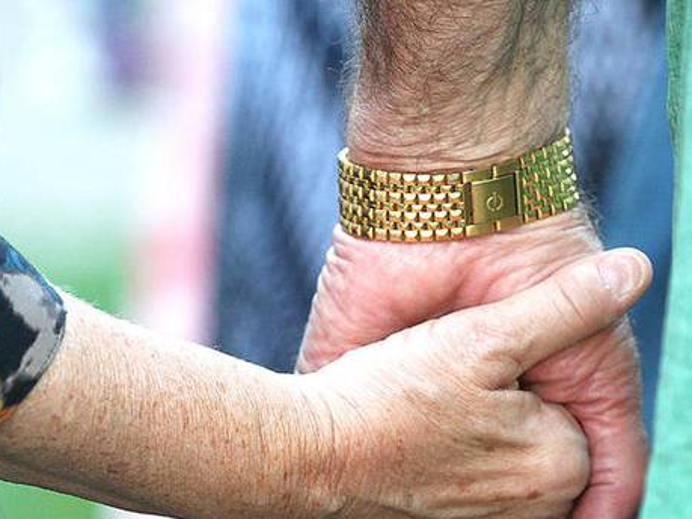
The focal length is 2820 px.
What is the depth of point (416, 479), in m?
0.800
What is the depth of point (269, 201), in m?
1.087
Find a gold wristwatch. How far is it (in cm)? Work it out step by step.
Position in the image: (456, 198)
Opposite edges: (341, 210), (576, 183)
Size in the image = √((576 - 341)² + (210 - 183)²) = 237 px
Physical size ≈ 6.8 cm
Depth = focal length × physical size / size in the image = 2820 × 6.8 / 237 = 80.9 cm
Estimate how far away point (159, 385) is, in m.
0.739
